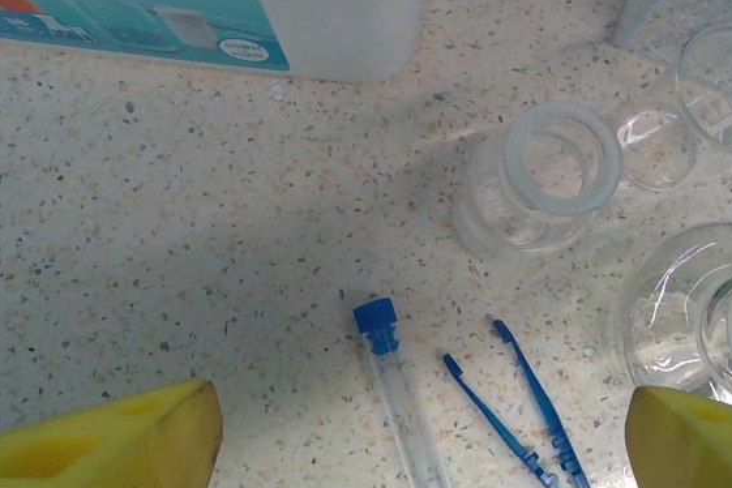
On which side, left or right, of the fingers is the dark blue tweezers seen at (557,437)? Format: JSON
Answer:
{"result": "right"}
How far into the scene is the dark blue tweezers seen at (557,437), counting from the camera, in inches? Format: JSON
Answer:
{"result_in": 7.7}
Self-check: in my camera frame, up or down to aim at the dark blue tweezers seen at (557,437)? Format: JSON
Answer:
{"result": "down"}
